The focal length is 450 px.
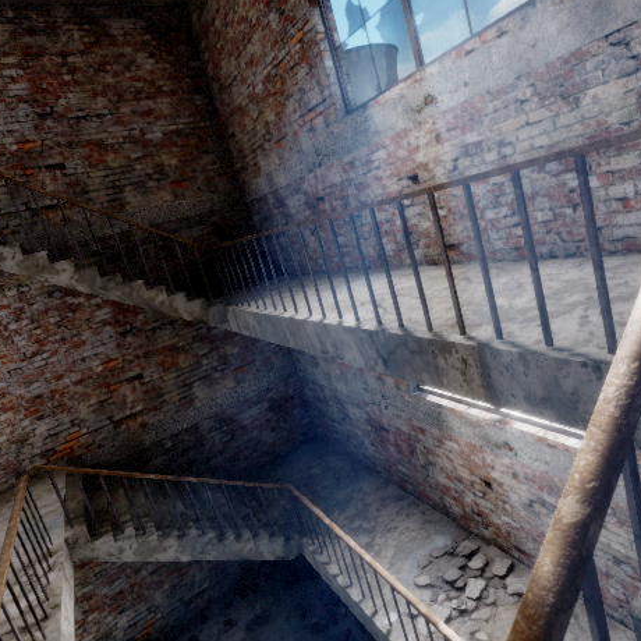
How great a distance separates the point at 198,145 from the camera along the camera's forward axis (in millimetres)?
7901

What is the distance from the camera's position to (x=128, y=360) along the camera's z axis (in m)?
7.69

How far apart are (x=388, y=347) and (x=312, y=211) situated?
3910 millimetres

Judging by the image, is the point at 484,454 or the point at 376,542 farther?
the point at 376,542

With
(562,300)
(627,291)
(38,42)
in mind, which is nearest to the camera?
(627,291)

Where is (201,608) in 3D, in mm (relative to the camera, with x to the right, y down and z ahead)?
(-2063, 5075, 8600)

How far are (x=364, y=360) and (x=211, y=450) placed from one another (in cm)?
609

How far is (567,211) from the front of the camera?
3.08 m

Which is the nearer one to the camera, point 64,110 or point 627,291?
point 627,291

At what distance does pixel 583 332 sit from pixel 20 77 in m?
8.18

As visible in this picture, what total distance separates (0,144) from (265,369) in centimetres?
542

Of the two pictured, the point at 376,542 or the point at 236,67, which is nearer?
the point at 376,542

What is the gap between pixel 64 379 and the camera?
24.0 feet

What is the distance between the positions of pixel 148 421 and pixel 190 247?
119 inches

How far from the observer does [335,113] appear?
5042mm

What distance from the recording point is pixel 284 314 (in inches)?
169

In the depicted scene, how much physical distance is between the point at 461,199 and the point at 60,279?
169 inches

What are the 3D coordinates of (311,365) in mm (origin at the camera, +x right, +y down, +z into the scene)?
(-129, 804, 8363)

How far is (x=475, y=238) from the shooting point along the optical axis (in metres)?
2.00

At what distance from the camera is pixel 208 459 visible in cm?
844

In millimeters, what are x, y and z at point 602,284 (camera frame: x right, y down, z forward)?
(1051, -134, 1564)

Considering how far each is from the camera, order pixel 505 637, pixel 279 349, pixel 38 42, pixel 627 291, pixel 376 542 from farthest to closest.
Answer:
1. pixel 279 349
2. pixel 38 42
3. pixel 376 542
4. pixel 505 637
5. pixel 627 291

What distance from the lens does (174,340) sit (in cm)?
800
